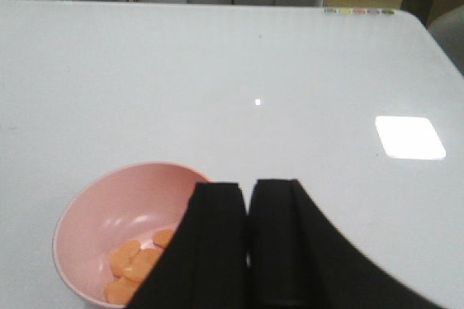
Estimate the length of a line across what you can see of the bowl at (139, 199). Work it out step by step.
Real span ≈ 7.9 cm
Edge pixels: (78, 193), (151, 243)
Span in pixels = sqrt((151 - 78)^2 + (243 - 193)^2) = 88 px
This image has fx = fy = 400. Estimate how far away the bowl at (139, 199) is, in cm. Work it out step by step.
Distance = focal length * real span / span in pixels = 400 * 7.9 / 88 = 35.9 cm
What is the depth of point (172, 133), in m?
0.503
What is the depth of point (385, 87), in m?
0.588
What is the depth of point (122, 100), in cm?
55.5
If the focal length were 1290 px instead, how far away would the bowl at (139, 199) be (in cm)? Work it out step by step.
Distance = focal length * real span / span in pixels = 1290 * 7.9 / 88 = 115.8 cm
